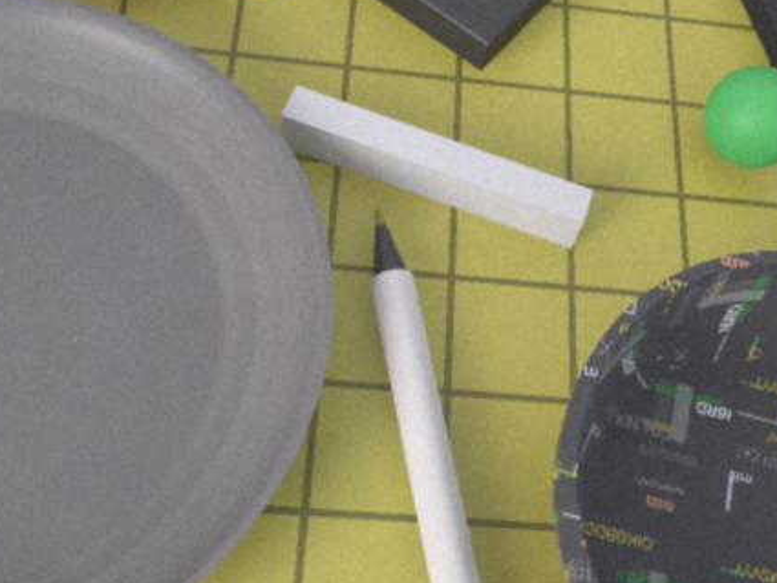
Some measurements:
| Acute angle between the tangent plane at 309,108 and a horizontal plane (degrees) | 0 degrees |
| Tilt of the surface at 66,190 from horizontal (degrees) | 0 degrees |
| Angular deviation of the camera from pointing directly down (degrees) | 26 degrees |
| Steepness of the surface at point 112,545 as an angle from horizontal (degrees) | 23 degrees |
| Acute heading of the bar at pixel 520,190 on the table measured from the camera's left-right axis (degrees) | 20 degrees |
